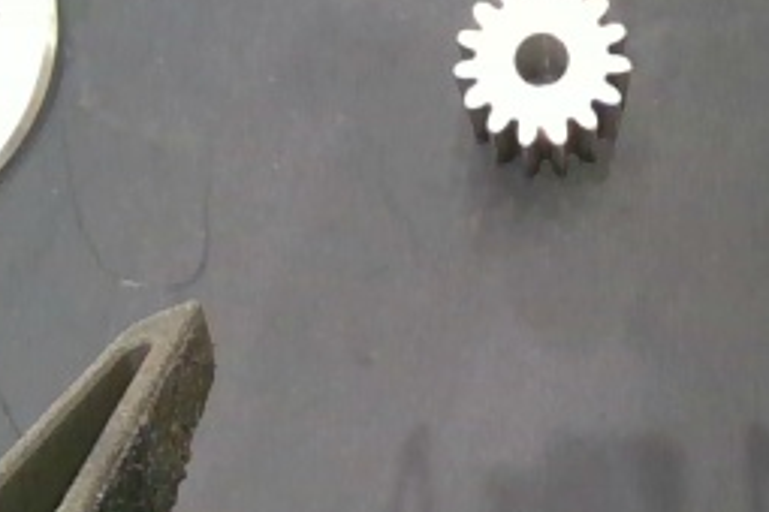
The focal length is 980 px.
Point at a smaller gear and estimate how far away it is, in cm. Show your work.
Pixel: (541, 73)
Opposite edges: (456, 72), (628, 72)
Span in pixels = 628 − 456 = 172 px
Actual span ≈ 4.9 cm
Depth = focal length × actual span / span in pixels = 980 × 4.9 / 172 = 27.9 cm
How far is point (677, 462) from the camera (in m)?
0.300
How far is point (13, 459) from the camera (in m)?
0.101
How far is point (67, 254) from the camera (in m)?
0.319
